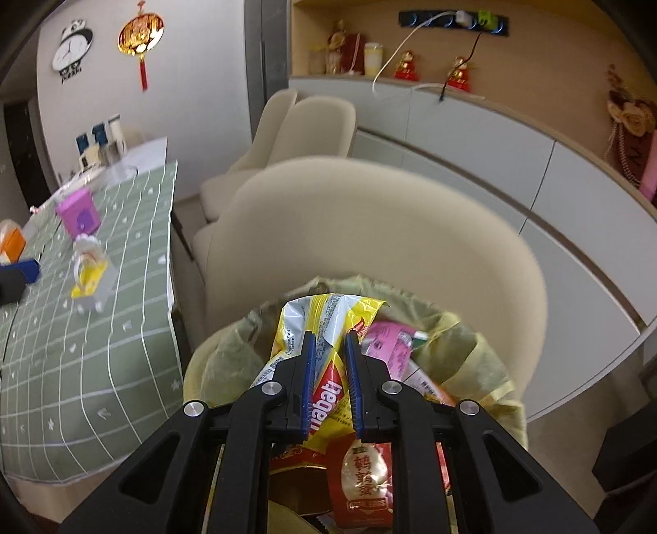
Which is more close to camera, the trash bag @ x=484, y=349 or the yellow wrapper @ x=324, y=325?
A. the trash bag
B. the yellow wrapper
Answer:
B
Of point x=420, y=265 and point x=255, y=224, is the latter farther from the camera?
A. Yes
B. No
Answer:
A
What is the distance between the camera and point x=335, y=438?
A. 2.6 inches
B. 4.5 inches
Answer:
B
